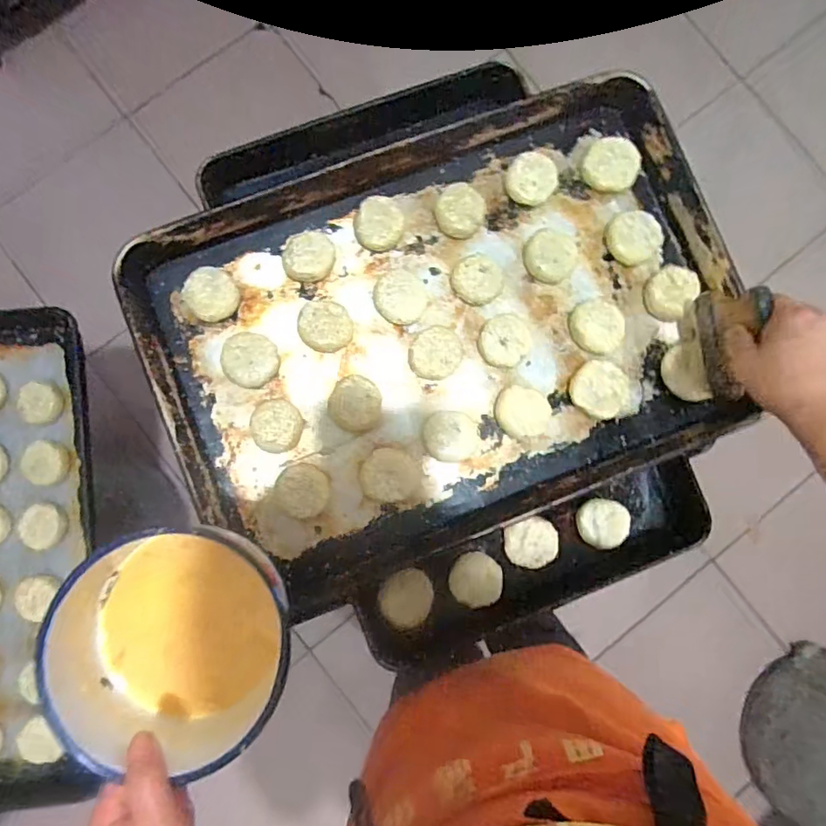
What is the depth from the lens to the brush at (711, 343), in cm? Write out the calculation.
Edges: (726, 295), (726, 400)
Actual span across the view ≈ 10.2 cm
Span in the image = 400 − 295 = 105 px
Focal length ≈ 550 px
Distance = focal length × actual span ÷ span in the image = 550 × 10.2 ÷ 105 = 53.4 cm
